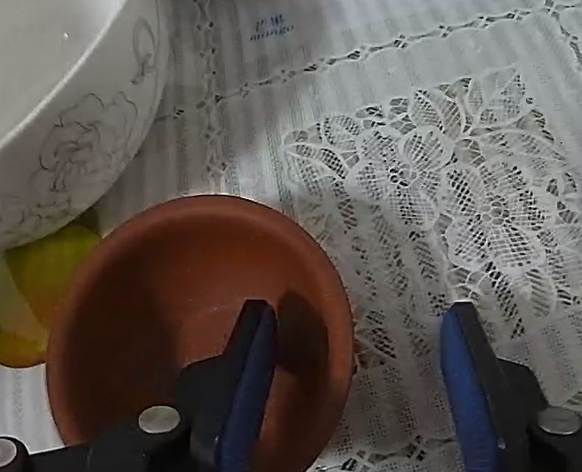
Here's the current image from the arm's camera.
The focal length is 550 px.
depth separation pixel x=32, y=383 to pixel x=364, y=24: 0.026 metres
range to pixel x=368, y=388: 0.129 metres
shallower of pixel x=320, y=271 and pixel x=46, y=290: pixel x=320, y=271
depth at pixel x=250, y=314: 0.104 metres
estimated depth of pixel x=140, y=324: 0.130 metres
